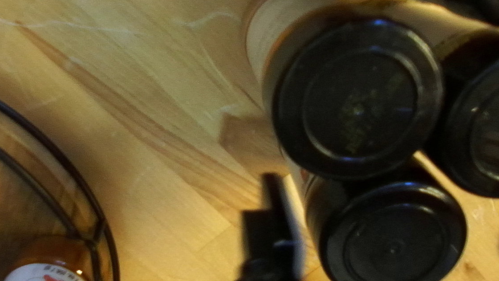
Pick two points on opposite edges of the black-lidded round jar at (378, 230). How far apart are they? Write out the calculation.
Physical size ≈ 4.5 cm
Opposite edges: (311, 234), (466, 225)
Apparent size = sqrt((466 - 311)^2 + (234 - 225)^2) = 155 px
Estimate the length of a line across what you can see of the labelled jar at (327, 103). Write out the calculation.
Physical size ≈ 4.2 cm
Opposite edges: (300, 166), (365, 15)
Apparent size = sqrt((365 - 300)^2 + (166 - 15)^2) = 164 px
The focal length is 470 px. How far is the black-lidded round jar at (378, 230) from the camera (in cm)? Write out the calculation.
Depth = focal length * physical size / apparent size = 470 * 4.5 / 155 = 13.6 cm
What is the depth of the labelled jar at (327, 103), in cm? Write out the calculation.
Depth = focal length * physical size / apparent size = 470 * 4.2 / 164 = 12.0 cm
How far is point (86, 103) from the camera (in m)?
0.230
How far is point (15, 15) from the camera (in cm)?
21.1
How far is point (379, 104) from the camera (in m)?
0.121
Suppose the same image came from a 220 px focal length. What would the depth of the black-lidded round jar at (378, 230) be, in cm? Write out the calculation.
Depth = focal length * physical size / apparent size = 220 * 4.5 / 155 = 6.4 cm
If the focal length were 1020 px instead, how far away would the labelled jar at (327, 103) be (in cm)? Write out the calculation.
Depth = focal length * physical size / apparent size = 1020 * 4.2 / 164 = 26.1 cm
